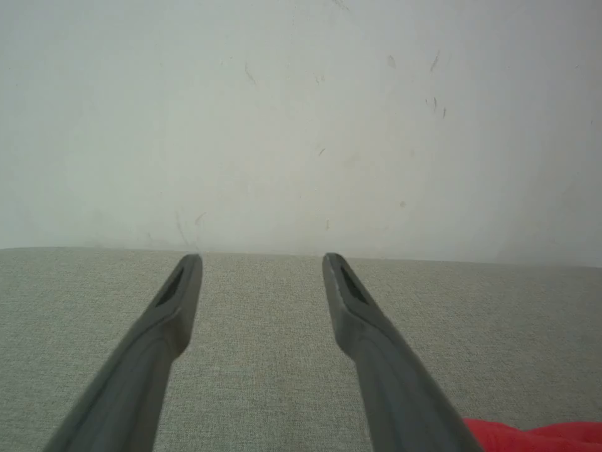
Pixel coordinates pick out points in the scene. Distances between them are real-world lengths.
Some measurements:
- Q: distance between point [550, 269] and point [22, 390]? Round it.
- That's roughly 25 inches.
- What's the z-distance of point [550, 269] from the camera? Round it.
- Estimated at 19 inches.
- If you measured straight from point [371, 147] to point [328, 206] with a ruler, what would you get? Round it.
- The distance is about 5 inches.
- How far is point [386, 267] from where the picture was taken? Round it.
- It's about 17 inches away.
